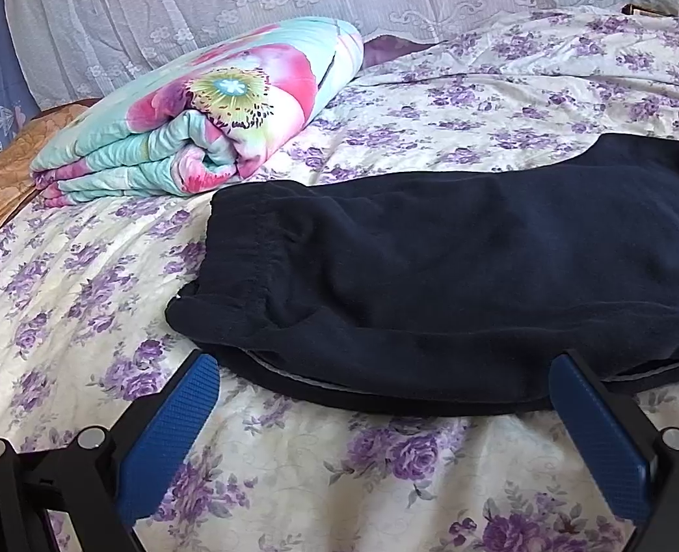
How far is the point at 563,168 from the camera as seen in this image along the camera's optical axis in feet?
0.82

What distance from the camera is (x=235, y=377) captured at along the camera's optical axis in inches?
8.02

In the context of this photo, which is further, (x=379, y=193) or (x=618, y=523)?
(x=379, y=193)

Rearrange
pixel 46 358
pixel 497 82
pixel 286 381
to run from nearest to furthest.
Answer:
pixel 286 381 → pixel 46 358 → pixel 497 82

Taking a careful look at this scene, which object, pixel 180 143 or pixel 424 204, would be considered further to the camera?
pixel 180 143

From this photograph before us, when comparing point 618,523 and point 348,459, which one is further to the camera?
point 348,459

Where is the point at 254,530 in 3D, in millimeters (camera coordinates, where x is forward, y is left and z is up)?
(137, 37, -104)

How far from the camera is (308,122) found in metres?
0.47

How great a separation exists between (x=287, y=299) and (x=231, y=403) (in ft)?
0.21

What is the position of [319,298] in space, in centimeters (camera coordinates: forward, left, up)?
(22.2, 1.1, -1.2)

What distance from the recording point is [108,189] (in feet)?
1.40

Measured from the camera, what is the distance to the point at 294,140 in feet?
1.39

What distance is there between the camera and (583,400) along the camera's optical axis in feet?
0.28

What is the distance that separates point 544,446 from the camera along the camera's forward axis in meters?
0.14

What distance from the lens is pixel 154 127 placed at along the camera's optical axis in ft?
1.23

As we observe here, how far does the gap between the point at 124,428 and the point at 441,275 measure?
0.18 metres

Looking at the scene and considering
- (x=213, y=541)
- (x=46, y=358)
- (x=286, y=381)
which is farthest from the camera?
(x=46, y=358)

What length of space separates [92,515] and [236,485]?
0.11 metres

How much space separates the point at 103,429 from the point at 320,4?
2.392 ft

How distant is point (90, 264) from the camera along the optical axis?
317 mm

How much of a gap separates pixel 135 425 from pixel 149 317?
170 mm

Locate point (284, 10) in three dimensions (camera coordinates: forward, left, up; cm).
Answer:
(60.8, 11.2, 47.6)

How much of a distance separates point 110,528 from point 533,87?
567mm
